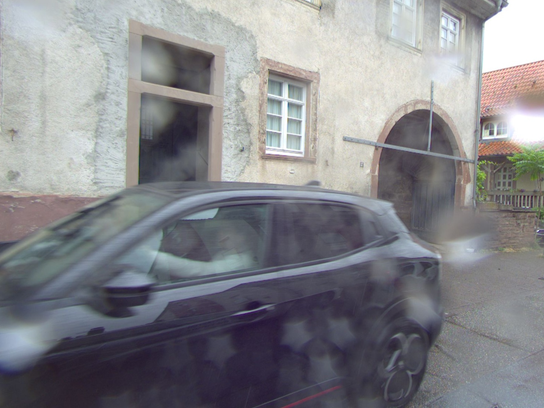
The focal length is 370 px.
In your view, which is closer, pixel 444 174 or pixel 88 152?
pixel 88 152

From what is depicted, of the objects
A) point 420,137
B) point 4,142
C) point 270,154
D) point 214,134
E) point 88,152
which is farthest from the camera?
point 420,137

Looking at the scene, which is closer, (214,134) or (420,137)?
(214,134)

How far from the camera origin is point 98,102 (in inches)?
208

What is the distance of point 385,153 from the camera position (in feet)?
42.3

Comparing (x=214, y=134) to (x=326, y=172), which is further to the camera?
(x=326, y=172)

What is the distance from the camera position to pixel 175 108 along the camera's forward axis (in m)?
7.68

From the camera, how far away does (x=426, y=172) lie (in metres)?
11.3

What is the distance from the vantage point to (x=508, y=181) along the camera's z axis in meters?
18.8

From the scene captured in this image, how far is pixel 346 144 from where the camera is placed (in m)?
7.84

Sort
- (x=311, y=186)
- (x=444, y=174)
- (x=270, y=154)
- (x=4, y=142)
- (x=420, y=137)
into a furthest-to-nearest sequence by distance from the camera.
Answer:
(x=420, y=137)
(x=444, y=174)
(x=311, y=186)
(x=270, y=154)
(x=4, y=142)

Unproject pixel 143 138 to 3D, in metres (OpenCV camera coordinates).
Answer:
(-2.48, -1.23, 7.36)

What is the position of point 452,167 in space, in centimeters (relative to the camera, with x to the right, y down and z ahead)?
(540, -106, 1056)

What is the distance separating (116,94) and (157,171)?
235cm

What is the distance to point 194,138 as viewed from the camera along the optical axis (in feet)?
25.8

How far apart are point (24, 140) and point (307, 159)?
4.50 meters

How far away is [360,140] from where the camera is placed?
7980 millimetres

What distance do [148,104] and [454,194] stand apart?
337 inches

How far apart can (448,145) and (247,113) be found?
23.6ft

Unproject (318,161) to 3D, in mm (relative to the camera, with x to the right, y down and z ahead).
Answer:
(955, -831, 7426)

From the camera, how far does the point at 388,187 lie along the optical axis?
503 inches

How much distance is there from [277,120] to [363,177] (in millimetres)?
2406

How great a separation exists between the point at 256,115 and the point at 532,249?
9901mm
